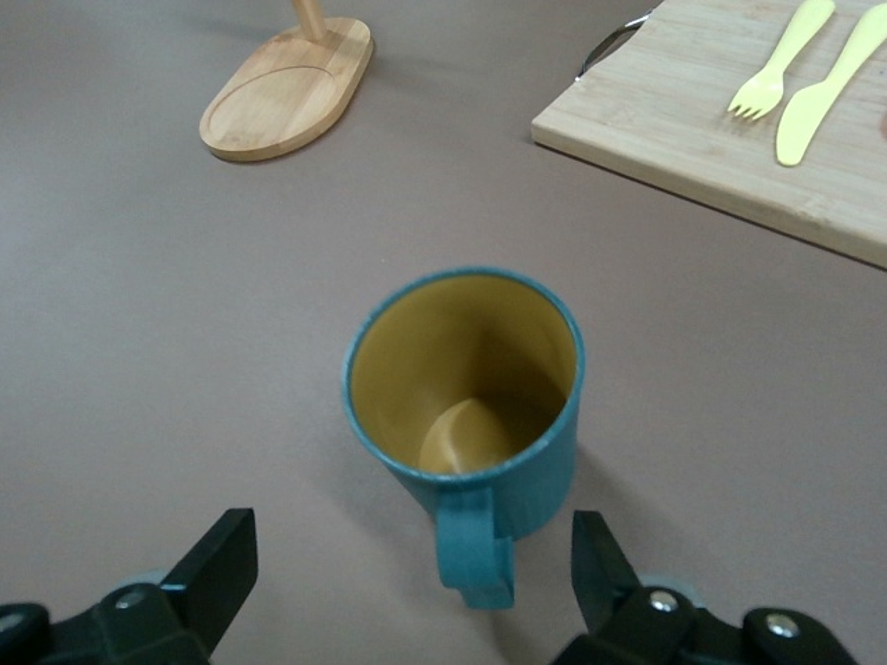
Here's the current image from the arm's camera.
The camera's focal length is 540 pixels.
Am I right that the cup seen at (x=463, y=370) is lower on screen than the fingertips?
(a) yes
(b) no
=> (b)
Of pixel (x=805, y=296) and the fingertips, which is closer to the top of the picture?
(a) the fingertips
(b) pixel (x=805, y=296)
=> (b)
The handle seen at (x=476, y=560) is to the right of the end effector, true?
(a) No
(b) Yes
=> (b)
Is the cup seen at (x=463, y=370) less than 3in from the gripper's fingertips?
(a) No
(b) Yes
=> (a)
